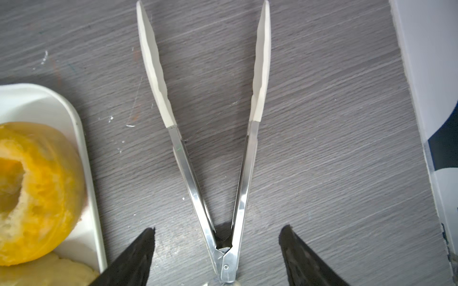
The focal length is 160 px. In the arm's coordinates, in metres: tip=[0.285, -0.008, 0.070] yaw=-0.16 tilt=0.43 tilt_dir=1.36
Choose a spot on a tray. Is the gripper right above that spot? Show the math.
Tray: pixel (29, 102)
Where the gripper would land: (215, 196)
Gap right in the image ≈ -0.159 m
Gap up in the image ≈ 0.084 m
Image right, in the arm's axes = (cos(yaw), sin(yaw)) = (cos(-0.16), sin(-0.16)) = (0.987, -0.159)
Image up, in the arm's axes = (-sin(yaw), cos(yaw)) = (0.159, 0.987)
Move = gap right × image right + gap up × image up = -0.159 × (0.987, -0.159) + 0.084 × (0.159, 0.987) = (-0.144, 0.108) m
New position = tip + move = (0.285, -0.008) + (-0.144, 0.108) = (0.141, 0.100) m
Length of the move = √((-0.144)² + 0.108²) = 0.180 m
Lined up (within 0.02 m)? 0.180 ≥ 0.02, so no
